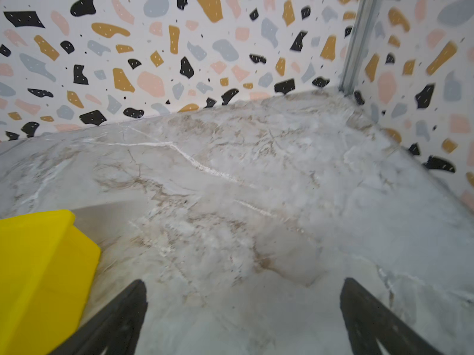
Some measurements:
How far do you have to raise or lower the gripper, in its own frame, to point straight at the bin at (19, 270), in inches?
down: 3.5
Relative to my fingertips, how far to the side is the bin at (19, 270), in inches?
left: 9.1
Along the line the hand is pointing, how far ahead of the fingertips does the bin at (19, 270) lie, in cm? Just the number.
8.4
